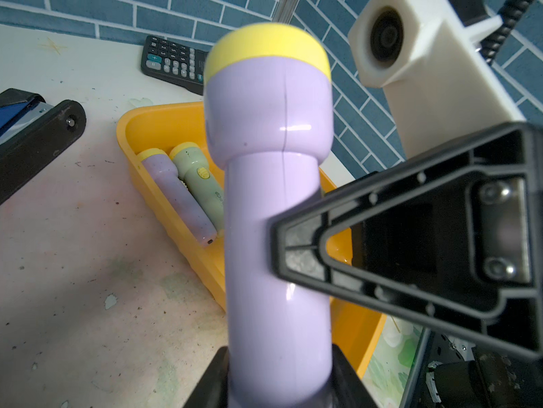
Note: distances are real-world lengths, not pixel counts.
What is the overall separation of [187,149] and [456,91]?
0.916 feet

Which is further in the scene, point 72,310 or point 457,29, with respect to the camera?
point 72,310

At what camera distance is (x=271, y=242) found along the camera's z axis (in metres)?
0.07

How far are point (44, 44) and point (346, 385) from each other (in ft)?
1.73

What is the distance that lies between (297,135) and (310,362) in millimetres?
64

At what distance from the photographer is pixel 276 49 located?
69 millimetres

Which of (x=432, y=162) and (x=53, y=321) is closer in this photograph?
(x=432, y=162)

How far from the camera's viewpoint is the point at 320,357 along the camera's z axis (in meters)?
0.07

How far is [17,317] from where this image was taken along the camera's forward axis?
0.18 metres

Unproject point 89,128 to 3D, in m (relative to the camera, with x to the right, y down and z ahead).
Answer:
(-0.235, -0.091, 0.310)

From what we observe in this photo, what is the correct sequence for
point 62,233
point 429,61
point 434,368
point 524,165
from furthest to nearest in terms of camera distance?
point 434,368
point 62,233
point 429,61
point 524,165

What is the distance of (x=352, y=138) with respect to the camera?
62.4 centimetres

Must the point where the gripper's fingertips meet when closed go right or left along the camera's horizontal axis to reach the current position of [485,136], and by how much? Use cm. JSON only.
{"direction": "right", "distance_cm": 6.3}

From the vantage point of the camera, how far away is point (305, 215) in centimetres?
6.6

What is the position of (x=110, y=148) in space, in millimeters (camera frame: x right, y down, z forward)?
(-208, -66, 307)

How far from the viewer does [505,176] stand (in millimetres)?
66

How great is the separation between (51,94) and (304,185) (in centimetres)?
40.0

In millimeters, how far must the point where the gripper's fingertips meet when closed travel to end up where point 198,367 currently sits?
171

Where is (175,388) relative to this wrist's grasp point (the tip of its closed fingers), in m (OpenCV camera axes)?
(-0.090, 0.100, 0.108)

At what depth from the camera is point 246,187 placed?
0.07 meters

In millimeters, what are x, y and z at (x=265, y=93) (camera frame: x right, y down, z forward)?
(-2, -29, 67)

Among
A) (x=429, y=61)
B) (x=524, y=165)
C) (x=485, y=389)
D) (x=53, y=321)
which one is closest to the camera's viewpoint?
(x=524, y=165)

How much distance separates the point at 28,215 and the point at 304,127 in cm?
29.2

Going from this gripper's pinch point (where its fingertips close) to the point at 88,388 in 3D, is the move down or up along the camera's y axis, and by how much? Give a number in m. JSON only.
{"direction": "down", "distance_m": 0.081}

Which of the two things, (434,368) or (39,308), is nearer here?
(39,308)

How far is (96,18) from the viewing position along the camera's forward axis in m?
0.42

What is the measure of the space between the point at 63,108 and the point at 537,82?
680mm
